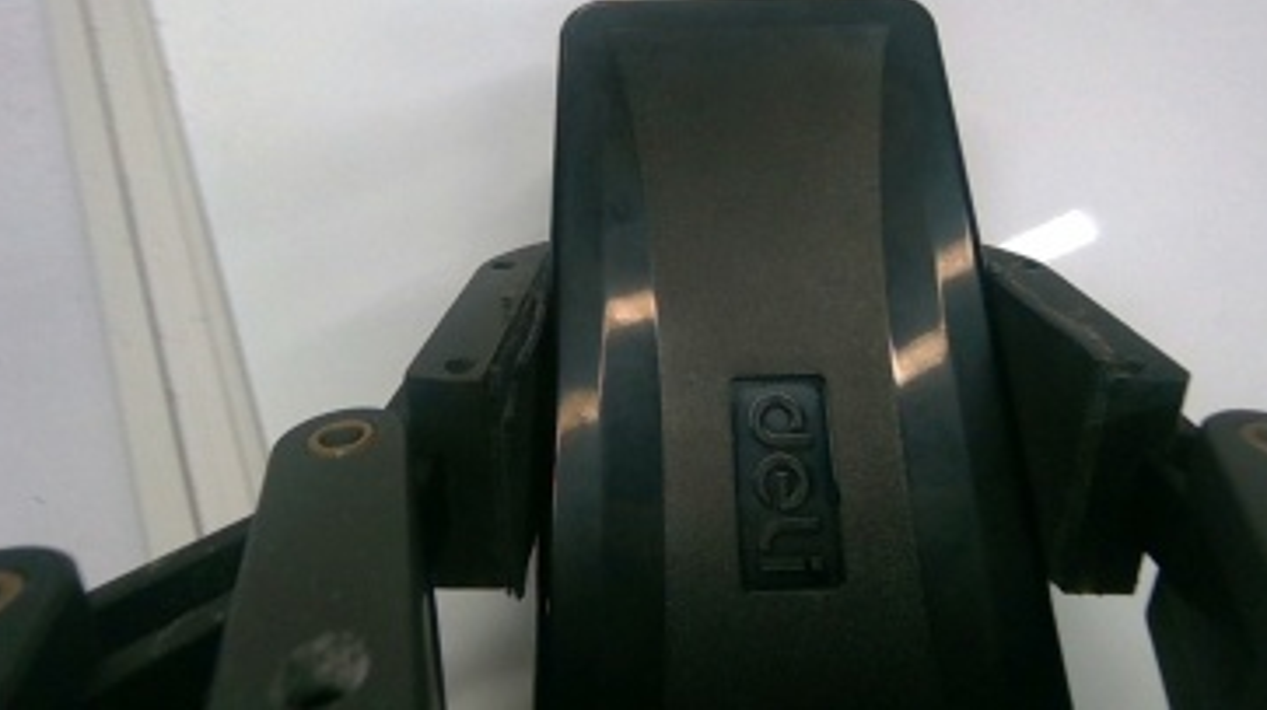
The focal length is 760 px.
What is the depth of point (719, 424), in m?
0.078
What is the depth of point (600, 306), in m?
0.083
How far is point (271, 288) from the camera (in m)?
0.120
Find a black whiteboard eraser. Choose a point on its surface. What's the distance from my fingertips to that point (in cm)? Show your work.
Where the fingertips would meet: at (743, 304), depth: about 11.2 cm
Black whiteboard eraser: at (757, 379), depth: about 8.0 cm
Ahead = object depth - fingertip depth = 8.0 - 11.2 = -3.2 cm
Right of the fingertips: about -0.1 cm
Down from the fingertips: about 0.7 cm
Straight-line distance = sqrt(ahead^2 + right^2 + down^2) = sqrt((-3.2)^2 + (-0.1)^2 + 0.7^2) = 3.3 cm
